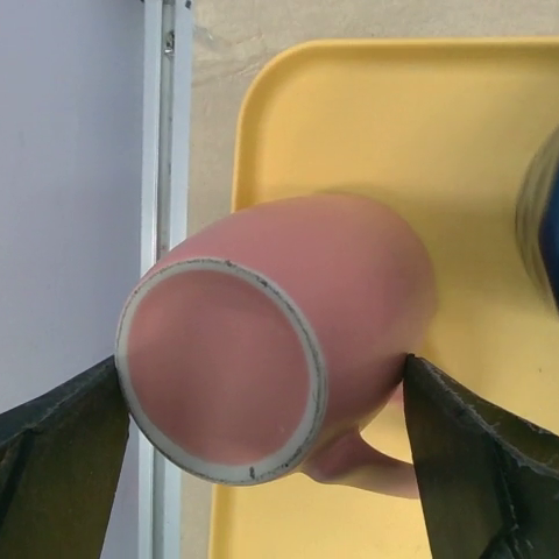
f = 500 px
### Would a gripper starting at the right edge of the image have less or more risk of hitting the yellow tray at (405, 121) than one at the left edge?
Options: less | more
more

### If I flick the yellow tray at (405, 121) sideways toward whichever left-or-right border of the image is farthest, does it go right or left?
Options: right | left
left

